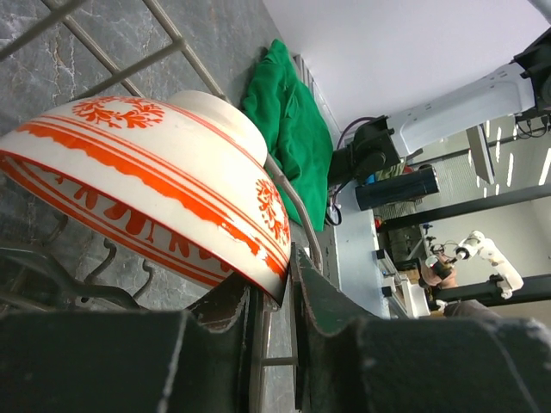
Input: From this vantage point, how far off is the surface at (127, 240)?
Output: Around 6.8 inches.
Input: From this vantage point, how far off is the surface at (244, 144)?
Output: Around 5.2 inches.
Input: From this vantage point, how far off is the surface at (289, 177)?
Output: Around 15.3 inches.
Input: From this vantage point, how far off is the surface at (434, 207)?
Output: Around 172.1 inches.
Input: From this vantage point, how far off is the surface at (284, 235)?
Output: Around 4.9 inches.
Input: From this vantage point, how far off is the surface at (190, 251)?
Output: Around 6.9 inches.
